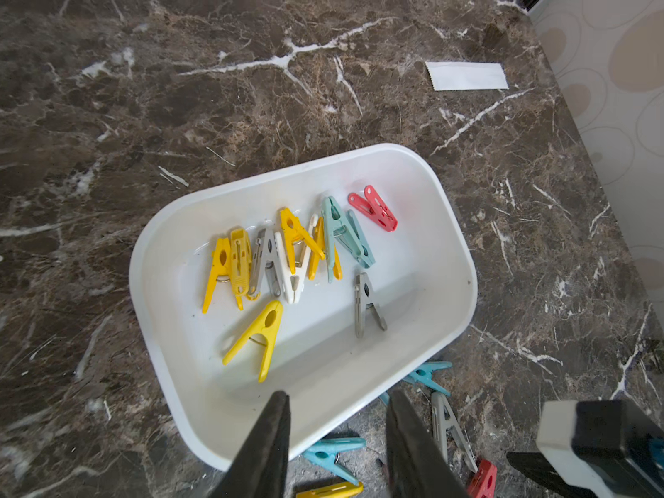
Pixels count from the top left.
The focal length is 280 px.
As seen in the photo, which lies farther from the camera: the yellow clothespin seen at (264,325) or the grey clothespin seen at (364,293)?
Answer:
The grey clothespin.
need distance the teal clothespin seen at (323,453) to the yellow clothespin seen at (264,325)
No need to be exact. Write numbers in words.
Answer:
Four inches.
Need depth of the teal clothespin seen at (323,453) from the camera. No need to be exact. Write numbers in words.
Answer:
Nine inches.
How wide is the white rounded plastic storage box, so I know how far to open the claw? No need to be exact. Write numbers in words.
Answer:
Six inches.
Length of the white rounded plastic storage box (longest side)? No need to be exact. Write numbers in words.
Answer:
Ten inches.
